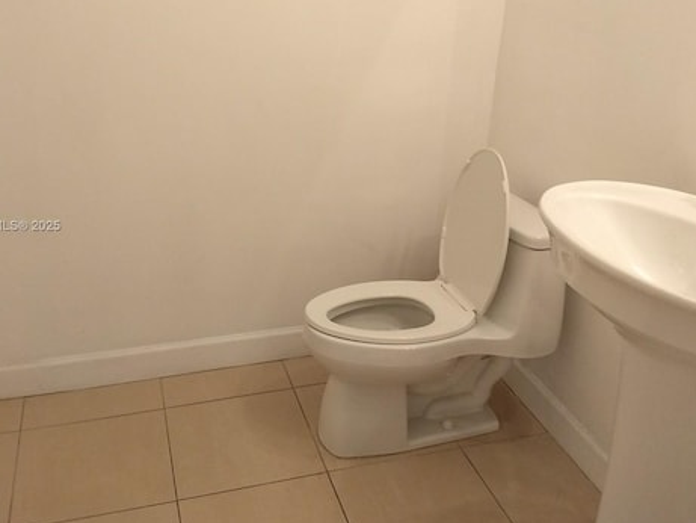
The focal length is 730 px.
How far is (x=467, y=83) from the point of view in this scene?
227cm

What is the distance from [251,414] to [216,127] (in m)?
0.86

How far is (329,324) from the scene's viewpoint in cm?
191

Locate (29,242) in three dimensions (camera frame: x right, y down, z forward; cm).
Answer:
(-91, -5, 208)

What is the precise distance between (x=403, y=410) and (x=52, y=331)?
108cm

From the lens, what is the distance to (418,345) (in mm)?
1875

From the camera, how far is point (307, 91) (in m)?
2.13

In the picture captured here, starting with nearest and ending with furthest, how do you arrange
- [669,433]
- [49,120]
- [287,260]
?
[669,433]
[49,120]
[287,260]

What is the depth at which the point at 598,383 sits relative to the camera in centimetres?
194

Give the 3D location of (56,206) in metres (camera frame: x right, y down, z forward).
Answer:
(-0.82, -0.16, 2.06)

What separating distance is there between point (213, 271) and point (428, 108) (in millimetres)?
844

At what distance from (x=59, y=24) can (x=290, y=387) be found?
1255 millimetres

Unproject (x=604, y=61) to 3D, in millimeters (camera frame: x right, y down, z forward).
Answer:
(635, -495, 1779)

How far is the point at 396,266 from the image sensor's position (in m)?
2.46

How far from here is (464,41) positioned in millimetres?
2211

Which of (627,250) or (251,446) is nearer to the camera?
(627,250)

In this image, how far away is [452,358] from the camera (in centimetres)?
194

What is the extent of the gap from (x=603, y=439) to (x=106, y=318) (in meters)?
1.47

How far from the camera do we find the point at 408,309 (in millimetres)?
2159

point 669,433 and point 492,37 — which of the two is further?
point 492,37

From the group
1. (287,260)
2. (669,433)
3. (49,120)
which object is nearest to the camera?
(669,433)

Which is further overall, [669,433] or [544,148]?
[544,148]

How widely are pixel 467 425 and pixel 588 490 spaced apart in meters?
0.37
